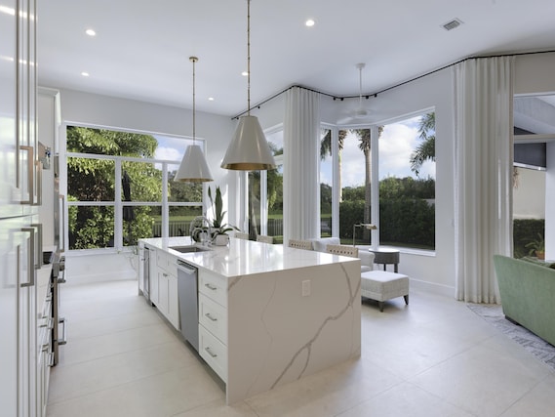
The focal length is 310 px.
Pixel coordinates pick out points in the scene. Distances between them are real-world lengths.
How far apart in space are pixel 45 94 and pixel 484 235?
18.8ft

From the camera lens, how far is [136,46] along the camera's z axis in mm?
3926

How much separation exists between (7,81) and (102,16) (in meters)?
3.16

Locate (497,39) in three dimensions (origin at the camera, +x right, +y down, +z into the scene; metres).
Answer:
(2.69, -2.06, 3.93)

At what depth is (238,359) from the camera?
2070mm

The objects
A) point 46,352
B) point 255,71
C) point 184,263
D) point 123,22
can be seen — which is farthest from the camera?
point 255,71

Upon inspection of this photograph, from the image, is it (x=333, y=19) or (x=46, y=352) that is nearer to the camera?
(x=46, y=352)

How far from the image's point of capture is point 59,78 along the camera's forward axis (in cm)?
482

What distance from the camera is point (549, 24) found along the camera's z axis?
363 centimetres

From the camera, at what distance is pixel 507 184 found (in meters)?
4.28

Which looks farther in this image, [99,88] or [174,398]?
[99,88]

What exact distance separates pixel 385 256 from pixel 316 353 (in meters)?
2.73

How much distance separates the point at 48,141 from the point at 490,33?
5.23 metres

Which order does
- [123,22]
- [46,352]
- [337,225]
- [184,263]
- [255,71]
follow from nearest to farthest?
[46,352], [184,263], [123,22], [255,71], [337,225]

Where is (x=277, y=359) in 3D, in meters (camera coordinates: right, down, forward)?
(0.00, 1.08, 2.24)

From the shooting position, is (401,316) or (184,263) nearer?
(184,263)

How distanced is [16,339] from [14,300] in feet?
0.44

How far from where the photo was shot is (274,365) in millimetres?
2233

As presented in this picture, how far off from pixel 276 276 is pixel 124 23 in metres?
3.28

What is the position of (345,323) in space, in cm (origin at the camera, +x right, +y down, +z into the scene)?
(57, 96, 264)

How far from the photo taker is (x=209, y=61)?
14.4 feet

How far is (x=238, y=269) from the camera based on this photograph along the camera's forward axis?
2288mm

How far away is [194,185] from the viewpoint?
681cm
